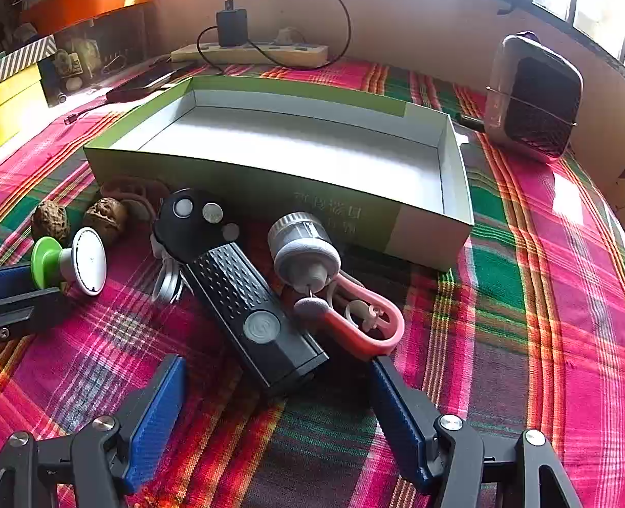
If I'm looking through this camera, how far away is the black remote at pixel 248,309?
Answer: 111 millimetres.
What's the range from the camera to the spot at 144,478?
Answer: 56 millimetres.
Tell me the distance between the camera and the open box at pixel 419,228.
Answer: 146 millimetres.
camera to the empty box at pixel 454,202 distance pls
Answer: 173 millimetres.
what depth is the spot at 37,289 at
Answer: 107 millimetres.
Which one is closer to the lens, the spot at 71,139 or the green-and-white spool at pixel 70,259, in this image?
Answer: The green-and-white spool at pixel 70,259.
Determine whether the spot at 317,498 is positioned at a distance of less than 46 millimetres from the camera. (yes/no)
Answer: No.
